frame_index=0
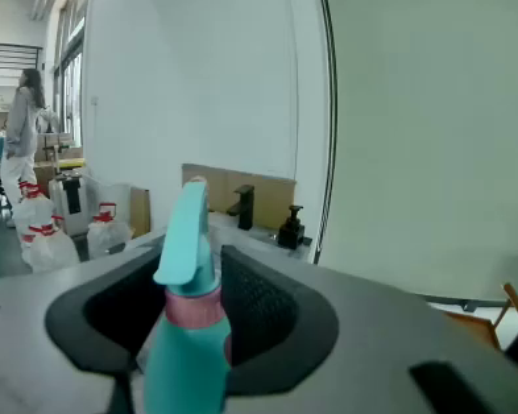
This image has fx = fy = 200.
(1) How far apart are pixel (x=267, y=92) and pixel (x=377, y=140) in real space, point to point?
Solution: ~456 millimetres.
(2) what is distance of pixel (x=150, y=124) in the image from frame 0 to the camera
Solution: ~1025 millimetres.
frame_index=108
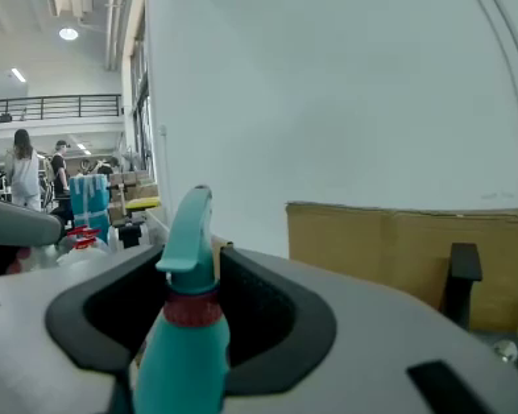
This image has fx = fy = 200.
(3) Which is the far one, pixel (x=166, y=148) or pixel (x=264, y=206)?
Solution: Pixel (x=166, y=148).
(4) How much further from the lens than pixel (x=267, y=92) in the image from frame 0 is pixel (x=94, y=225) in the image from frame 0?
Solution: ~175 millimetres.
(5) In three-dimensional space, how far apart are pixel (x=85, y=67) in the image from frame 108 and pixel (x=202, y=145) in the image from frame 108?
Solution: ~5872 millimetres.
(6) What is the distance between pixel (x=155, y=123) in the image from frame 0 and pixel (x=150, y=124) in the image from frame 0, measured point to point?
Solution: ~44 millimetres.
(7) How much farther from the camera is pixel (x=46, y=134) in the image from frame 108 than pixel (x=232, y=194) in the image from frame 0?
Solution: 2239 millimetres.
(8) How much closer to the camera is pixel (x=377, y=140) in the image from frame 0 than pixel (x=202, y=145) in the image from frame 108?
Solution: 284 millimetres.
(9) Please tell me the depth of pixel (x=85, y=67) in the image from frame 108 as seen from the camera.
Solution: ~3140 millimetres.
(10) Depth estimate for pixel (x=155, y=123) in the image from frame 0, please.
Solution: ~1007 millimetres.
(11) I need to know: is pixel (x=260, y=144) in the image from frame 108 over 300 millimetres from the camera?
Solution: Yes.
